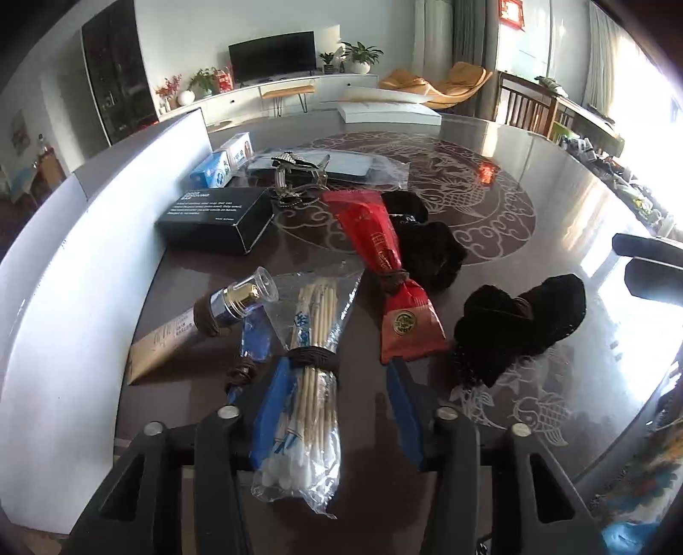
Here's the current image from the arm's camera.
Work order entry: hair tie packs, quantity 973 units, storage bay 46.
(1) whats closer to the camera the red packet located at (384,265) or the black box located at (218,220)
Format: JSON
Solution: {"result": "red packet"}
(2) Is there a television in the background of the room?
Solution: Yes, there is.
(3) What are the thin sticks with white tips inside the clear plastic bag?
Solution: They are cotton swabs.
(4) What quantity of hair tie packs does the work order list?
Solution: 973 units
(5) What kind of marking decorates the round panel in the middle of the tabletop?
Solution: Pale swirling line designs
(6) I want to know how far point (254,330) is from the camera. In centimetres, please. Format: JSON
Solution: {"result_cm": 14.5}
